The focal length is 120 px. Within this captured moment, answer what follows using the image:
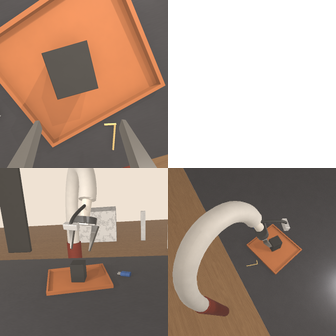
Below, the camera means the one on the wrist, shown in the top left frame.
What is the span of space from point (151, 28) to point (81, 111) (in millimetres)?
201

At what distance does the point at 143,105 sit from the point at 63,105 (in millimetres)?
169

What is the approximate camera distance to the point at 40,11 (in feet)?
0.63

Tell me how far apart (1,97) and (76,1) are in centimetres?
22.0

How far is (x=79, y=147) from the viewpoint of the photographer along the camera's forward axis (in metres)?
0.27

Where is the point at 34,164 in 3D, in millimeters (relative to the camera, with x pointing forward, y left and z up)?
(270, 115, -186)

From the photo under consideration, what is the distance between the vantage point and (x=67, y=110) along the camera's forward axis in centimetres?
24.1

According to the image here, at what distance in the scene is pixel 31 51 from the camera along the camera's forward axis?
204 mm

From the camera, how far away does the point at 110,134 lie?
0.27 metres

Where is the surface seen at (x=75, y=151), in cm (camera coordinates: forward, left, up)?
(27.3, 2.0, -15.6)

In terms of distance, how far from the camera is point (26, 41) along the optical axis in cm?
20.0

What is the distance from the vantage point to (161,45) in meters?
0.23

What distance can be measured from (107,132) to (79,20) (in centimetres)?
23.1

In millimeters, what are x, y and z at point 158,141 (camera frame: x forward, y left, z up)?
(289, -174, -135)

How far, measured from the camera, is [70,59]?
0.463ft

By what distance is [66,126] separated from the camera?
0.820ft
